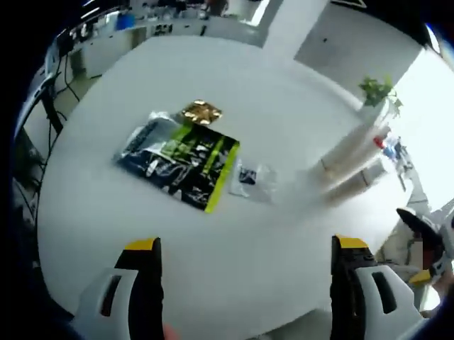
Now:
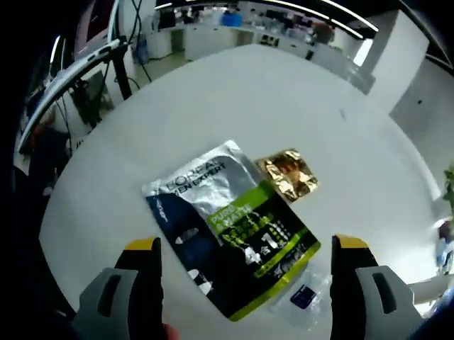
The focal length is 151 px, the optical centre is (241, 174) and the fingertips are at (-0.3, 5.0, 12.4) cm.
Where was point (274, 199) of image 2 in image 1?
[195, 128]
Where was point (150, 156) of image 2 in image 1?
[107, 140]
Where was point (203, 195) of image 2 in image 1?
[151, 142]
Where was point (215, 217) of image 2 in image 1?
[164, 149]
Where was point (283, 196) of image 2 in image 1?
[201, 124]
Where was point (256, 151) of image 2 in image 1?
[174, 108]
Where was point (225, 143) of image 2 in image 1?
[152, 112]
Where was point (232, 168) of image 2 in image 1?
[163, 122]
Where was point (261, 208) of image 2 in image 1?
[189, 135]
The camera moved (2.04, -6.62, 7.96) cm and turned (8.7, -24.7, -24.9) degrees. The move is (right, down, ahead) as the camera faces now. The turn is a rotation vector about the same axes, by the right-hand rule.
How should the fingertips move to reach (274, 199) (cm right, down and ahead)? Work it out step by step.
Match in image 1: (195, 128)
Lens distortion: too large to triangulate
Depth by eye ≈ 15.1 cm
Right of the camera = (x − centre x) × depth ÷ focal length = (274 − 241) × 15.1 ÷ 151 = 3.3 cm
Down from the camera = (y − centre y) × depth ÷ focal length = (199 − 174) × 15.1 ÷ 151 = 2.5 cm
From the fingertips = (right, down, depth) − fingertips = (3.3, 2.5, 15.1) − (-0.3, 5.0, 12.4) = (3.6, -2.5, 2.7) cm
Is that point where the fingertips would close? no
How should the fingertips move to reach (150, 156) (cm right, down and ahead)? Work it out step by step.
Match in image 1: (107, 140)
Lens distortion: too large to triangulate
Depth by eye ≈ 15.7 cm
Right of the camera ≈ -10.9 cm
Down from the camera ≈ -2.1 cm
From the fingertips = (right, down, depth) − fingertips = (-10.9, -2.1, 15.7) − (-0.3, 5.0, 12.4) = (-10.6, -7.1, 3.3) cm
Is that point where the fingertips would close? no
